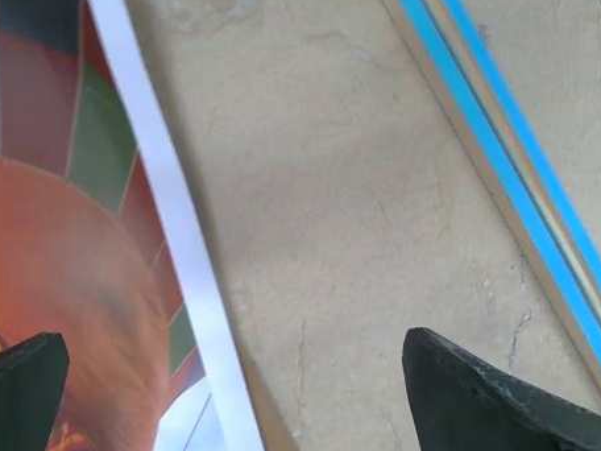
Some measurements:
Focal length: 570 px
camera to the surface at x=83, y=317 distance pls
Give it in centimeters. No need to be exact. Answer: ~24 cm
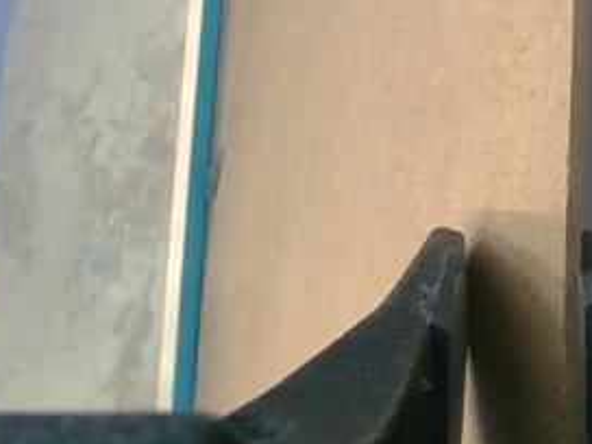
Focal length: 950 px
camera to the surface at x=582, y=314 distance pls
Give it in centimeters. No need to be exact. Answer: ~11 cm
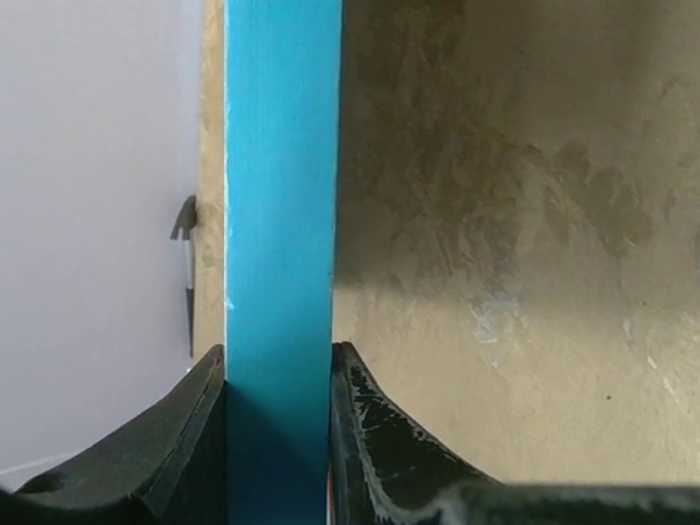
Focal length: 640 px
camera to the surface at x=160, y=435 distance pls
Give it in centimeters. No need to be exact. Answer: ~9 cm
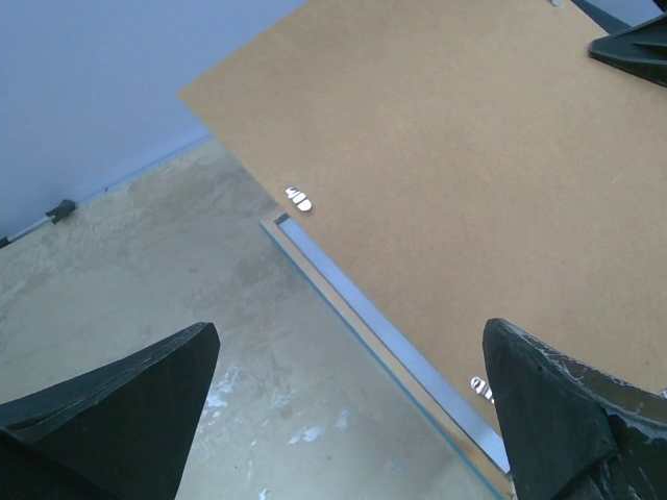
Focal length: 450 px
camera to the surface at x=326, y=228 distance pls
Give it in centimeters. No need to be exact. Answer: ~30 cm
